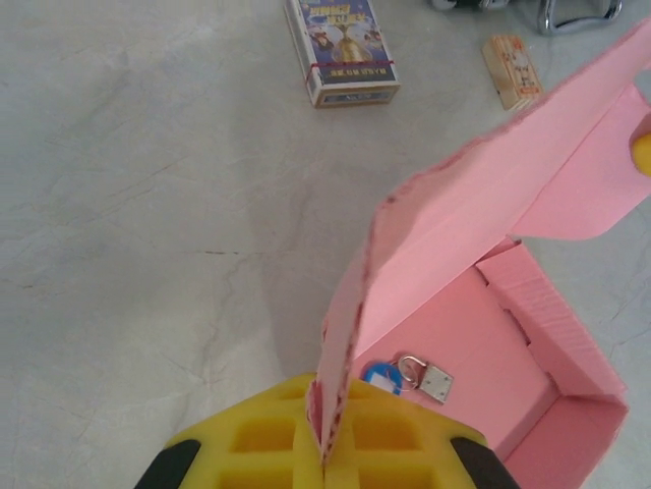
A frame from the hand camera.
Prompt: Please tell me the depth of the printed card packet @ (344, 46) as seen from the camera.
Response: 26.6 centimetres.

Prompt: From the camera, how far is pixel (196, 119)?
Response: The depth is 24.4 centimetres.

Prompt: How far from the camera would you say pixel (335, 272) is?
Response: I'd say 23.7 centimetres.

